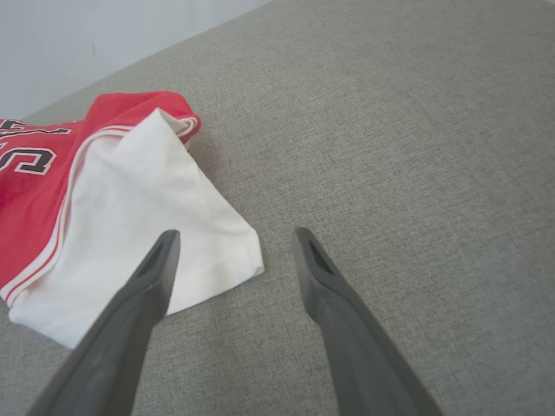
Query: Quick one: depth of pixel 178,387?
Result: 117 millimeters.
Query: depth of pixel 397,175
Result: 157 millimeters.
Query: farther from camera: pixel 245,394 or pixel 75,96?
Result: Pixel 75,96.
